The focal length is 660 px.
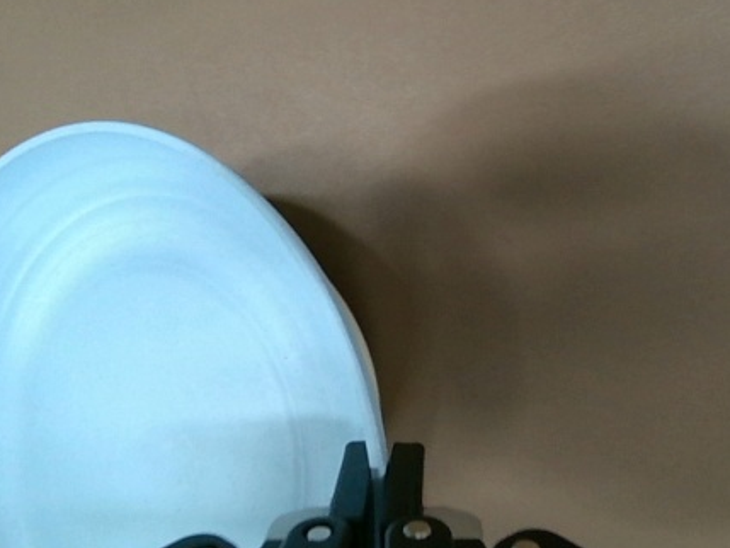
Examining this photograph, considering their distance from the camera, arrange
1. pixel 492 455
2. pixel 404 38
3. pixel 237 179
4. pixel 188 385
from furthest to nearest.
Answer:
pixel 492 455, pixel 404 38, pixel 188 385, pixel 237 179

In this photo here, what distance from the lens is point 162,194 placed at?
198 mm

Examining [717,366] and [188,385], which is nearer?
[188,385]

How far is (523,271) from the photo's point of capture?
0.934 feet

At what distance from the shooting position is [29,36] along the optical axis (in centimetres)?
39.9

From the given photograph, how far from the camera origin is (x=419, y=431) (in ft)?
1.096

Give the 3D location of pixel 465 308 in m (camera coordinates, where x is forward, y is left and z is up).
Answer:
(0.304, -0.047, -0.016)

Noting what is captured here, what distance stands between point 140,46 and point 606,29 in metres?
0.246

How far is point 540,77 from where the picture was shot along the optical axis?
0.262 metres

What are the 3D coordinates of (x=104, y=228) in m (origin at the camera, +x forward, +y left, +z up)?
(0.210, 0.080, 0.014)

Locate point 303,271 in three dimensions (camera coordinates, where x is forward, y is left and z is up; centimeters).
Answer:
(17.4, 1.6, 0.1)

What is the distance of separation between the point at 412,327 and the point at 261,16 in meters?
0.169

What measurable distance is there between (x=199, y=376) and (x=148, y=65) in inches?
8.45

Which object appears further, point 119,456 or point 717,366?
point 717,366

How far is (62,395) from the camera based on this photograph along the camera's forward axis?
236 mm

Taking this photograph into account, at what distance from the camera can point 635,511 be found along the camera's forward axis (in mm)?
289

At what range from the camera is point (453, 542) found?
11.7 cm

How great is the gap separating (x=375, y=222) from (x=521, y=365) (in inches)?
3.77

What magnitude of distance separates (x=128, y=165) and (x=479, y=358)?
18.0cm

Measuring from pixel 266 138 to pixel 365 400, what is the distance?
0.681ft

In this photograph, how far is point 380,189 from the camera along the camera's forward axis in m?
0.312

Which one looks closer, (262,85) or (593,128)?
(593,128)

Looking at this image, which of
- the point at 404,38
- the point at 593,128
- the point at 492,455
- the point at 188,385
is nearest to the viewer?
the point at 188,385
